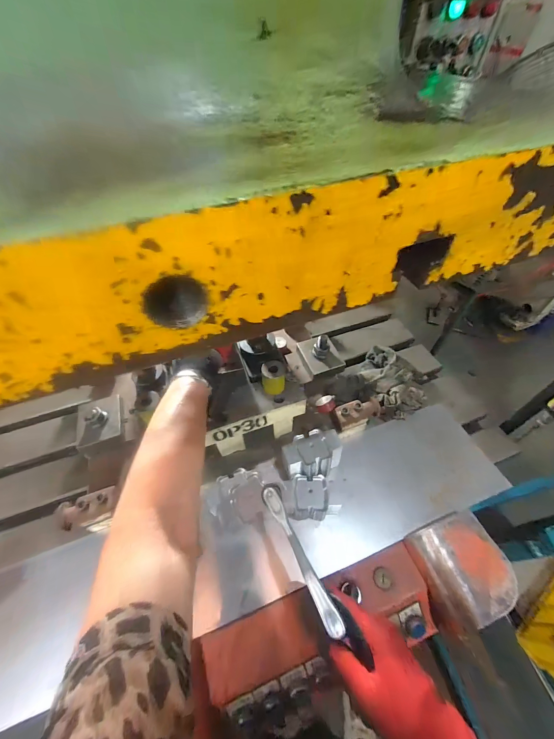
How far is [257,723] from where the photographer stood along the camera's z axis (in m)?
0.379

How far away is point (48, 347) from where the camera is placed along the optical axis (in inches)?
5.37

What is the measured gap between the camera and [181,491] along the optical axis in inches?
10.98

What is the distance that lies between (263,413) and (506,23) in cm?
241.1

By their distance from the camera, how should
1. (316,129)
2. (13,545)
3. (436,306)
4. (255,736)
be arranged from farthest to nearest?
(436,306)
(13,545)
(255,736)
(316,129)

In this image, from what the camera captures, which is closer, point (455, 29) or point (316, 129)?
point (316, 129)

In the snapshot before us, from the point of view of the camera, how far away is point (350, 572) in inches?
18.56

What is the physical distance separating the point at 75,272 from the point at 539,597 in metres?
1.019

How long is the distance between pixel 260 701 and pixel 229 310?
0.543 meters

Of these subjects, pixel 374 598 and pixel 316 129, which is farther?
pixel 374 598

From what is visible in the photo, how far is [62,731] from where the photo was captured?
0.148 metres

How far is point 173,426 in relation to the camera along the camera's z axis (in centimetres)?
31.0

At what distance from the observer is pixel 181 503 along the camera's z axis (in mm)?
274

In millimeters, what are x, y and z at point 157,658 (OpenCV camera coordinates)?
(-71, 171, 170)

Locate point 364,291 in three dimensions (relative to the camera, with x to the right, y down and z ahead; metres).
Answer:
(0.056, -0.050, 0.184)

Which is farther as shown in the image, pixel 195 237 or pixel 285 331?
pixel 285 331

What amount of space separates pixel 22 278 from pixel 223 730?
22.29 inches

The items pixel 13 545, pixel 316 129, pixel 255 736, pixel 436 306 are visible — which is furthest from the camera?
pixel 436 306

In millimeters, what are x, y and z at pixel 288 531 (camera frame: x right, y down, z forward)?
(15, 204, 361)

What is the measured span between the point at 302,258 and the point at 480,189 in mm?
106

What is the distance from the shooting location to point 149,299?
136 millimetres

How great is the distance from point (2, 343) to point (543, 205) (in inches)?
12.23

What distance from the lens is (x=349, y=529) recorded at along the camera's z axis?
1.701 ft
